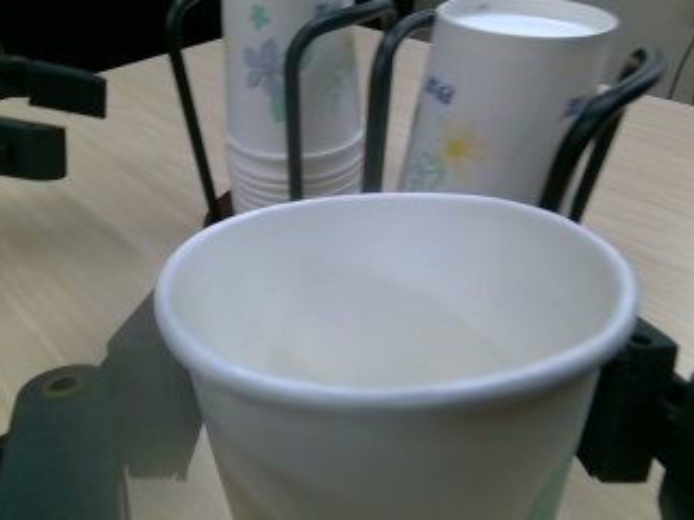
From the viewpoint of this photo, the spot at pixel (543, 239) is 79 millimeters away.
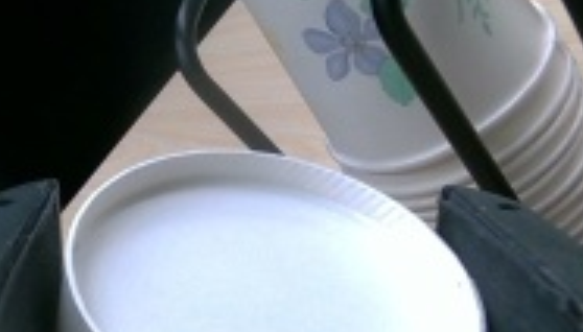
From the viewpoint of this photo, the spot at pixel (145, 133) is 519 millimeters away.
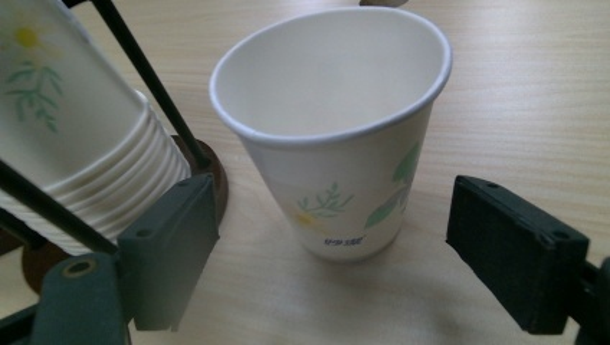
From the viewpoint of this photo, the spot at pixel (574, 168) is 144 millimeters away.
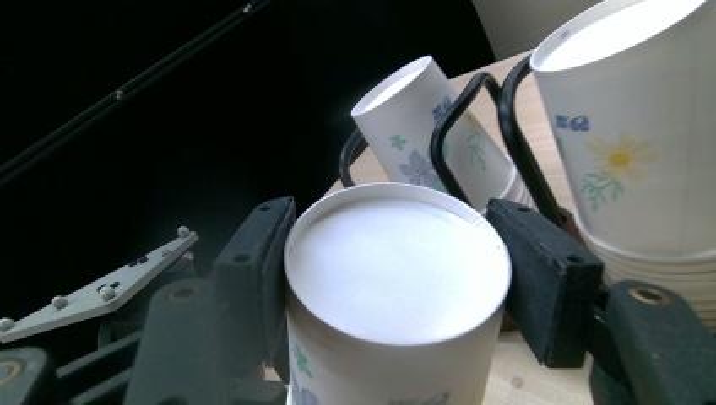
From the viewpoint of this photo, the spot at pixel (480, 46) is 1410 millimeters away.
